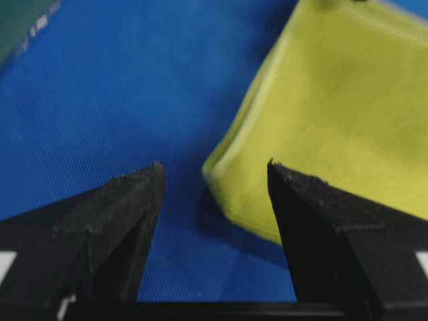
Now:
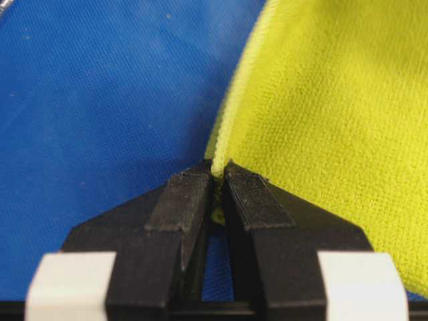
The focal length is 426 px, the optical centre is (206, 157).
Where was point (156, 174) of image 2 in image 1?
hidden
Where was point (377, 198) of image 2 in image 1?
hidden
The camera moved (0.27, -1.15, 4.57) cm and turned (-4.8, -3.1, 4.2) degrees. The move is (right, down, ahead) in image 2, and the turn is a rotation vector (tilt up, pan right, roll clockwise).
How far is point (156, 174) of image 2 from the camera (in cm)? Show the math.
Same point in image 1: hidden, so can't triangulate
Depth ≈ 16.6 cm
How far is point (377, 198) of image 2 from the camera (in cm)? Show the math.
Same point in image 1: hidden, so can't triangulate
Depth ≈ 16.0 cm
